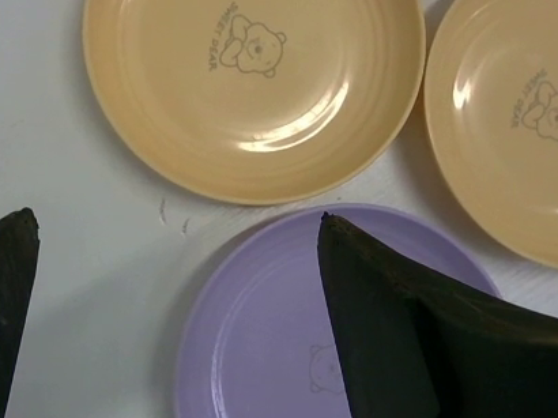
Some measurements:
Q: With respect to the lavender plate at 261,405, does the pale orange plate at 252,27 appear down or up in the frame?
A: up
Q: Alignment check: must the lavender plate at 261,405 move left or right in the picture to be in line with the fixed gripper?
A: left
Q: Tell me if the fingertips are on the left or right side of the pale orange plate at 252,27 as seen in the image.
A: left
